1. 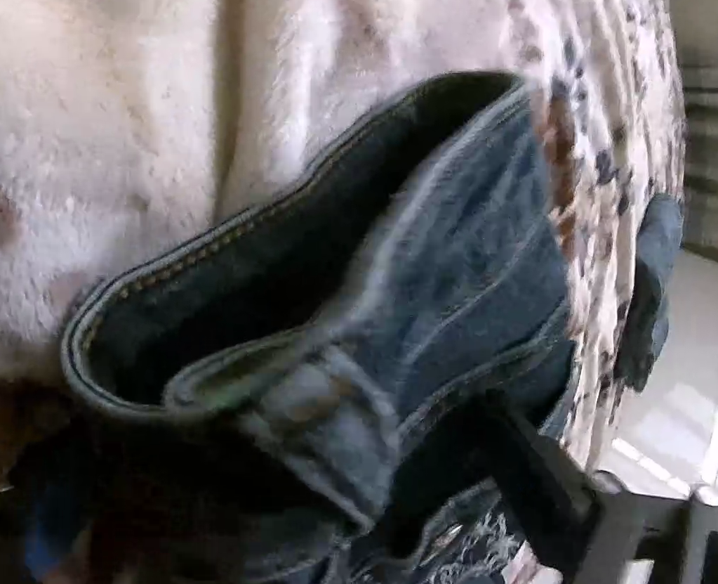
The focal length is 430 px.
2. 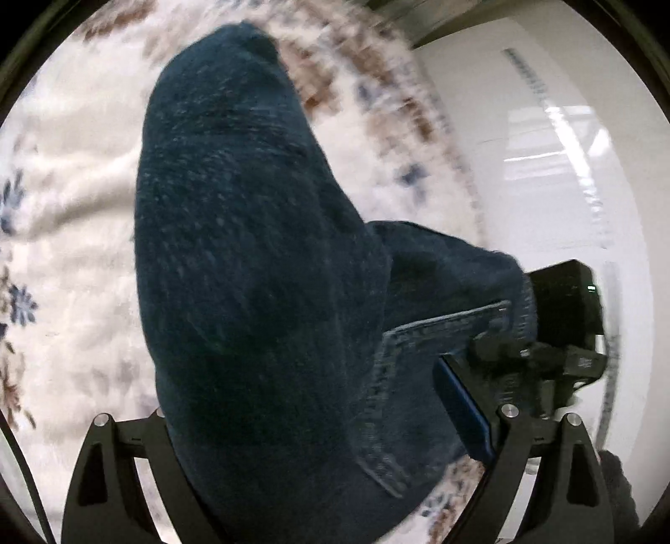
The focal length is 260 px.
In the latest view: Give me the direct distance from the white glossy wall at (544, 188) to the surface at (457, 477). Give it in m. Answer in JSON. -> {"answer_m": 0.663}
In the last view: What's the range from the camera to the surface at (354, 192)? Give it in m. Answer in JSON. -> {"answer_m": 0.267}
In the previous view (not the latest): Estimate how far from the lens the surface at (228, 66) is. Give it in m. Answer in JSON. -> {"answer_m": 0.094}
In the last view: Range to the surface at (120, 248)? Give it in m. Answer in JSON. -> {"answer_m": 0.131}
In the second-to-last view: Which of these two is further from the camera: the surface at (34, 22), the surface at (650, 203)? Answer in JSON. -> {"answer": "surface at (650, 203)"}
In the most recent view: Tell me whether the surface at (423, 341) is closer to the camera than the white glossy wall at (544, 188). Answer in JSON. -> {"answer": true}
